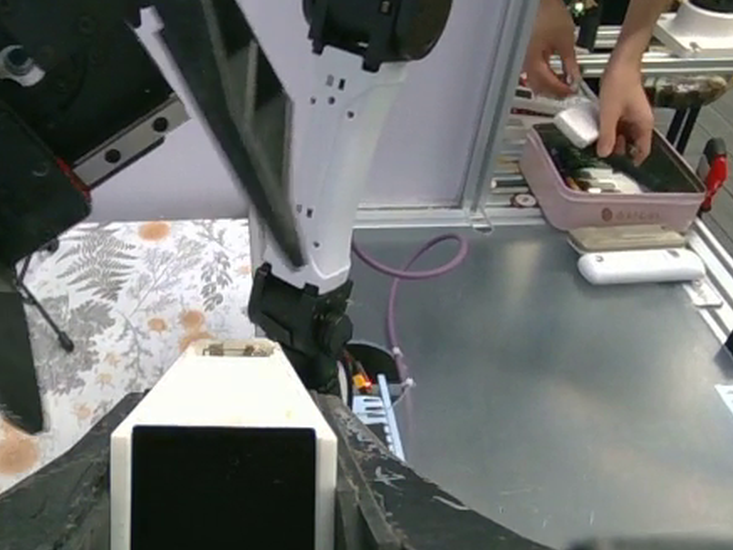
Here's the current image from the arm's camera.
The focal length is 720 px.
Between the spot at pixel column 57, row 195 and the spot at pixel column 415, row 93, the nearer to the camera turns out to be the spot at pixel column 57, row 195.
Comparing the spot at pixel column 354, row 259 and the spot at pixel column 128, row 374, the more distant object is the spot at pixel column 354, row 259.
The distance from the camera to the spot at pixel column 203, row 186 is 932 mm.
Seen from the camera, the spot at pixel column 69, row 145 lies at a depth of 238 mm.
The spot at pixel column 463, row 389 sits 759 mm from the camera.
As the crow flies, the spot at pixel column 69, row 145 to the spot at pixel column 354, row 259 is 676 mm.
